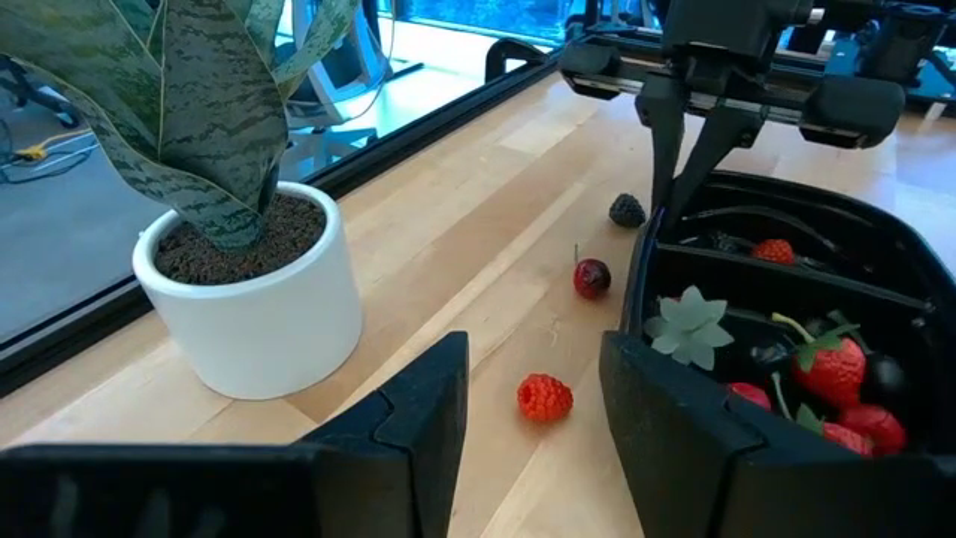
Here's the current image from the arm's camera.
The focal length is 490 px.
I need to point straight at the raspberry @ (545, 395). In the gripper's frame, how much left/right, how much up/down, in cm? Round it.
Move 2 cm right and 8 cm down.

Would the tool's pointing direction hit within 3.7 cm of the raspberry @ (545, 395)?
Nope.

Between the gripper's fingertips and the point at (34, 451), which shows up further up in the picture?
In the picture, the gripper's fingertips appear further up.

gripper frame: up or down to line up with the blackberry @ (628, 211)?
It's down.

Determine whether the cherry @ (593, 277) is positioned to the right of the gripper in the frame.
Yep.

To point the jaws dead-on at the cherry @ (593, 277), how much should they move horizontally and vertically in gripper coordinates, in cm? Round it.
Move the gripper 6 cm right and 5 cm down.

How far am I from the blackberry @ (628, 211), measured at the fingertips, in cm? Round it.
Looks like 27 cm.

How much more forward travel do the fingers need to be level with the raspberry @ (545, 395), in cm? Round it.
10 cm.

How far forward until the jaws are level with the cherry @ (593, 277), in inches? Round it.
It's 7 in.

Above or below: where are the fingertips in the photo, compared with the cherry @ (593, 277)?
The fingertips appear below the cherry @ (593, 277) in the photo.

